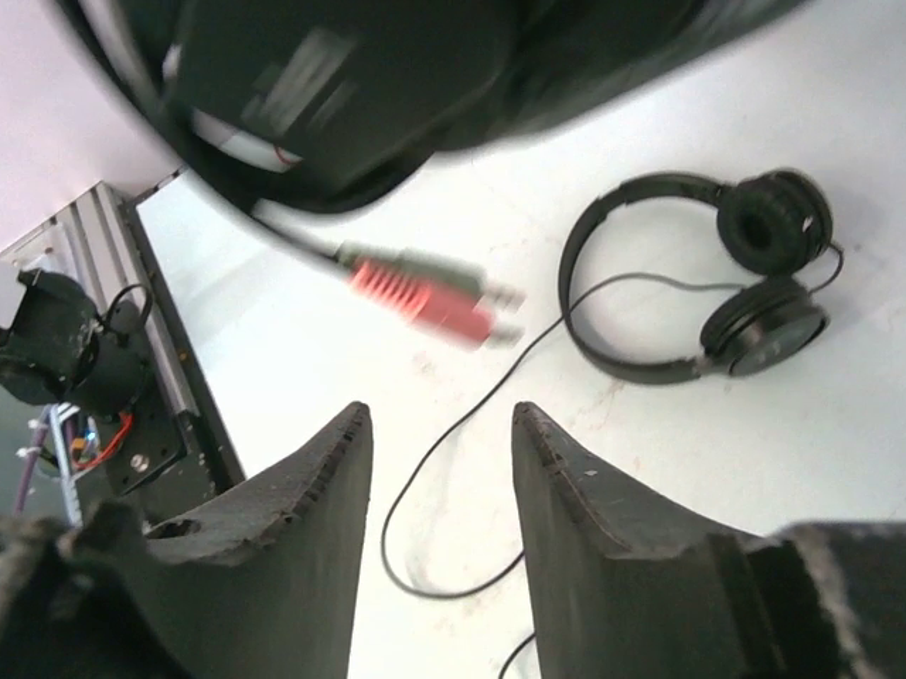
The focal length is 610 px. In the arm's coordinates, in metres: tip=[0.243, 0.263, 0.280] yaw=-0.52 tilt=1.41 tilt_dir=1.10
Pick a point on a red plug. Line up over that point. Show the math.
Red plug: at (385, 283)
Spot straight below the gripper: (581, 576)
Error right in the image: about 0.006 m, after correcting for the viewing angle (in raw pixels, the point is left of the landing spot)
Error up in the image: about 0.006 m
Image right, in the arm's axes = (cos(yaw), sin(yaw)) = (cos(-0.52), sin(-0.52)) = (0.868, -0.497)
Image up, in the arm's axes = (-sin(yaw), cos(yaw)) = (0.497, 0.868)
Move = error right * image right + error up * image up = 0.006 * (0.868, -0.497) + 0.006 * (0.497, 0.868) = (0.008, 0.002) m
New position = tip + move = (0.243, 0.263) + (0.008, 0.002) = (0.251, 0.265) m
Length of the move = sqrt(0.008^2 + 0.002^2) = 0.008 m
Lined up to begin with (within 0.02 m)? 0.008 < 0.02, so yes
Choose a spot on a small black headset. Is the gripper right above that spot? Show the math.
Small black headset: at (773, 211)
Spot straight below the gripper: (581, 576)
Error right in the image: about 0.149 m
Error up in the image: about 0.195 m
Image right, in the arm's axes = (cos(yaw), sin(yaw)) = (cos(-0.52), sin(-0.52)) = (0.868, -0.497)
Image up, in the arm's axes = (-sin(yaw), cos(yaw)) = (0.497, 0.868)
Move = error right * image right + error up * image up = 0.149 * (0.868, -0.497) + 0.195 * (0.497, 0.868) = (0.226, 0.095) m
New position = tip + move = (0.243, 0.263) + (0.226, 0.095) = (0.469, 0.358) m
Length of the move = sqrt(0.226^2 + 0.095^2) = 0.245 m
Lined up (within 0.02 m)? 0.245 >= 0.02, so no
